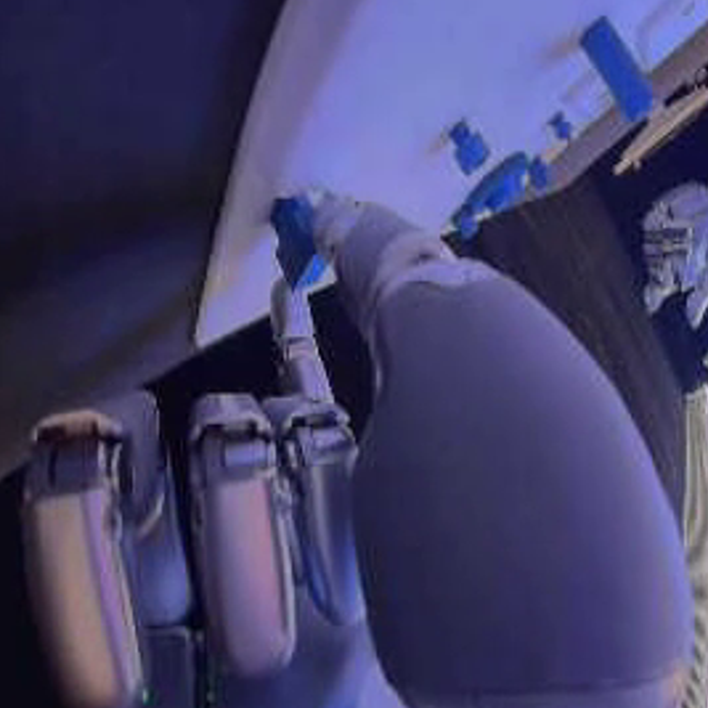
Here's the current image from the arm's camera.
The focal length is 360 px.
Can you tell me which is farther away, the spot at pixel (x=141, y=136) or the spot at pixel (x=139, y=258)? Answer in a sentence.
The spot at pixel (x=139, y=258) lies farther out.
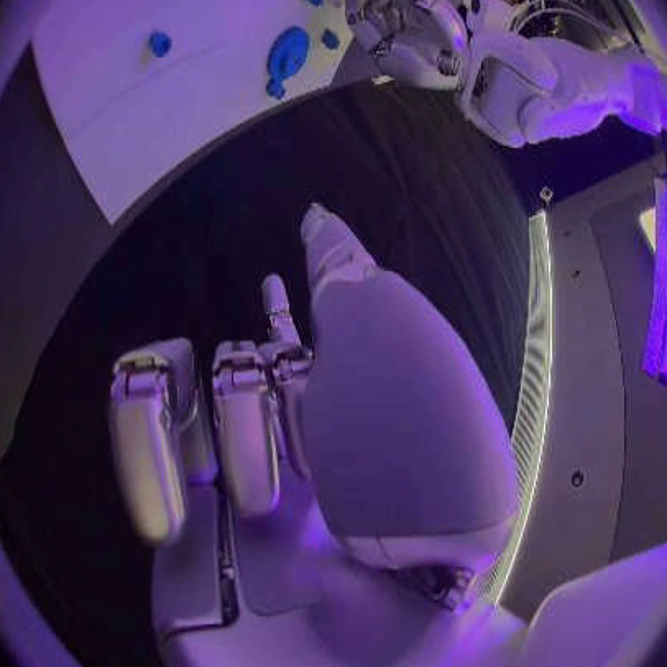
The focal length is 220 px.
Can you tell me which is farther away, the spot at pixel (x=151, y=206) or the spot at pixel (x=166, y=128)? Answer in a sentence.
The spot at pixel (x=151, y=206) lies farther out.
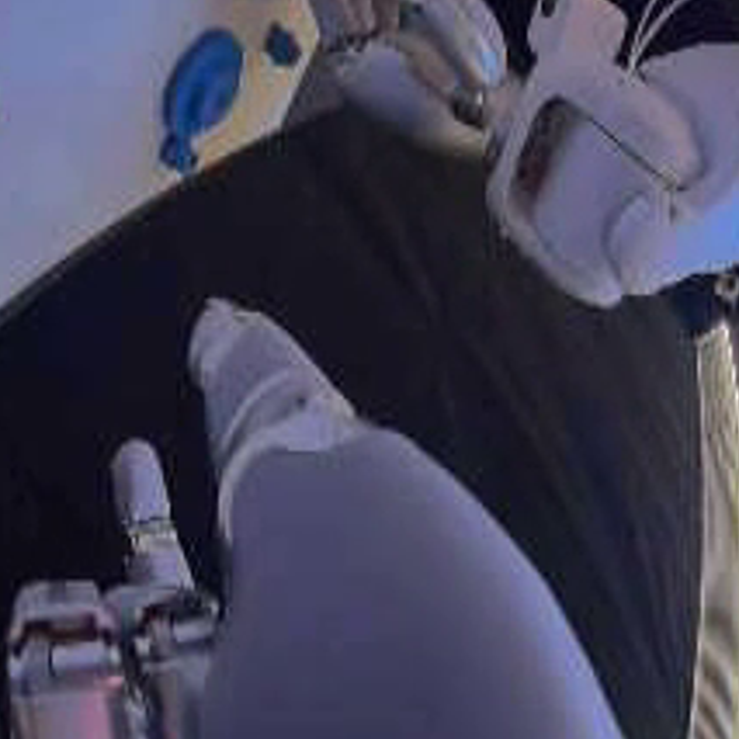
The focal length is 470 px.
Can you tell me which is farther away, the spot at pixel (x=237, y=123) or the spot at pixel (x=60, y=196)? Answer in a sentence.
The spot at pixel (x=237, y=123) lies farther out.
